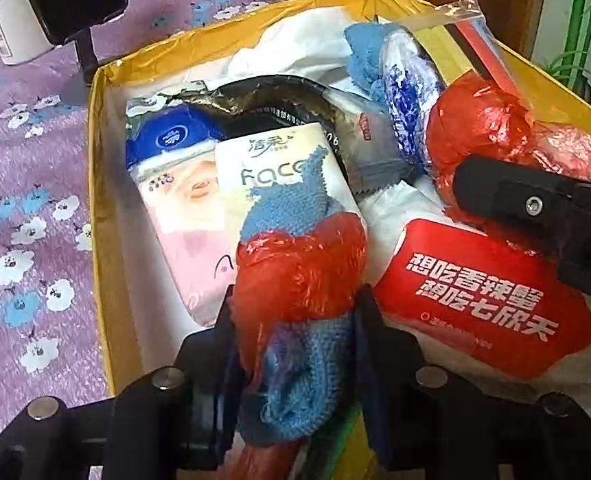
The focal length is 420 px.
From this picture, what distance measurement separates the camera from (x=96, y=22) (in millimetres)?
273

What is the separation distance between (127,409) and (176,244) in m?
0.10

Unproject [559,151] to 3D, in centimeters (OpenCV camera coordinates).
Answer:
(8.1, -2.5, 10.9)

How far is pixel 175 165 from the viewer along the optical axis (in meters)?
0.20

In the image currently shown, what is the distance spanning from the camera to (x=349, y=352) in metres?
0.10

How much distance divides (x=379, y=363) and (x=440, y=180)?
8.2 centimetres

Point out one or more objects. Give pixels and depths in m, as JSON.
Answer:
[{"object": "stand", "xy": [85, 53], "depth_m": 0.313}]

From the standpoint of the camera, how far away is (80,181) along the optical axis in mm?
239

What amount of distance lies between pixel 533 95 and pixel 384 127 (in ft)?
0.35

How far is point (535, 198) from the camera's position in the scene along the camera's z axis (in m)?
0.10

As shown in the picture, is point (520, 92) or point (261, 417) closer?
point (261, 417)

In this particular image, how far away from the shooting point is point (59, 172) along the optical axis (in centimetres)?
24.7

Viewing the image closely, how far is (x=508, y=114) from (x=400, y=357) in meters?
0.09

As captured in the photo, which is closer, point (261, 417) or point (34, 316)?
point (261, 417)

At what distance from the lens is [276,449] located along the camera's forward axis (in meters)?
0.10

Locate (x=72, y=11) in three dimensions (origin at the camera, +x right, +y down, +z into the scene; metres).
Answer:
(-0.173, -0.169, 0.255)

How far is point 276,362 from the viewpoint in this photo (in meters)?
0.10

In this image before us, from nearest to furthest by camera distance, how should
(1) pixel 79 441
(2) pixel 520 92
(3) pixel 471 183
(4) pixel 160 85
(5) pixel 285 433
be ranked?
(1) pixel 79 441
(5) pixel 285 433
(3) pixel 471 183
(2) pixel 520 92
(4) pixel 160 85
